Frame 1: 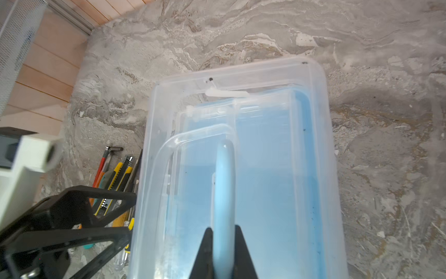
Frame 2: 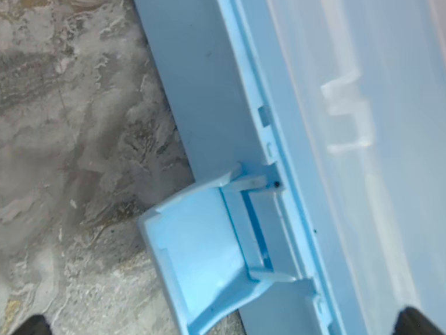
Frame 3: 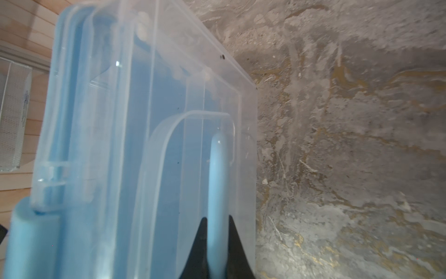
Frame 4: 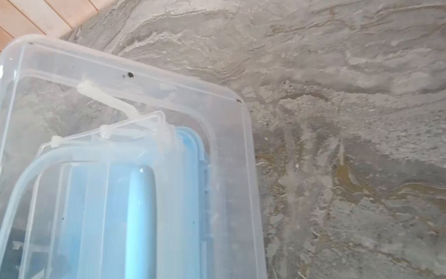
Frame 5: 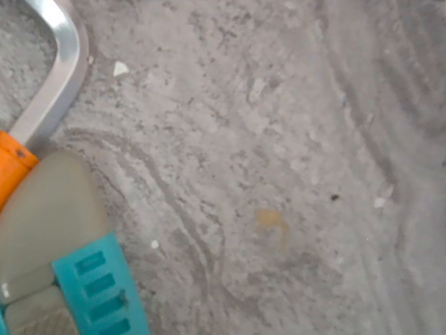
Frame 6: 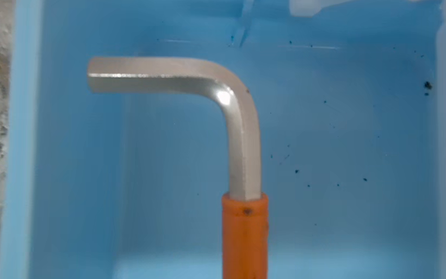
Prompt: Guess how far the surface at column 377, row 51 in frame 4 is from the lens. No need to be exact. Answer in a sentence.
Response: The surface at column 377, row 51 in frame 4 lies at roughly 30cm from the camera.

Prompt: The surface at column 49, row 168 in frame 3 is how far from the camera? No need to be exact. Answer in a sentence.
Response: The depth at the surface at column 49, row 168 in frame 3 is 7cm.

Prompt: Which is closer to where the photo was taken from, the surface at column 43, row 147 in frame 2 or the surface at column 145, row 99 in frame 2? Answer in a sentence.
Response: Comparing how far the surface at column 43, row 147 in frame 2 and the surface at column 145, row 99 in frame 2 are from the camera, the nearer is the surface at column 43, row 147 in frame 2.

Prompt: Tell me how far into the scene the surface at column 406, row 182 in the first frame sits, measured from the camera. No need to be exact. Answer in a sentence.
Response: The distance between the lens and the surface at column 406, row 182 in the first frame is 18cm.

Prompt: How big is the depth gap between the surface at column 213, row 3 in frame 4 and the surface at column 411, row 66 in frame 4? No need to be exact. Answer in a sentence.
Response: Relative to the camera, the surface at column 213, row 3 in frame 4 is deeper than the surface at column 411, row 66 in frame 4 by 11cm.

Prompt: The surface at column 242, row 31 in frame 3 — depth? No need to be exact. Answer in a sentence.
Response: The estimated depth of the surface at column 242, row 31 in frame 3 from the camera is 21cm.

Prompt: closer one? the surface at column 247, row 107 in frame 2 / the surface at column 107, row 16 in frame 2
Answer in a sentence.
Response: Of the surface at column 247, row 107 in frame 2 and the surface at column 107, row 16 in frame 2, nearest the camera position is the surface at column 247, row 107 in frame 2.

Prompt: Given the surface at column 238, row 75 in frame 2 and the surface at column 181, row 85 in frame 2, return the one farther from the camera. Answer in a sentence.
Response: Depth comparison of the surface at column 238, row 75 in frame 2 and the surface at column 181, row 85 in frame 2: the farther is the surface at column 181, row 85 in frame 2.

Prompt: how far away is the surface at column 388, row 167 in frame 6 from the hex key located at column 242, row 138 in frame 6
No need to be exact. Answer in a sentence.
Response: The direct distance between the hex key located at column 242, row 138 in frame 6 and the surface at column 388, row 167 in frame 6 works out to 10cm.

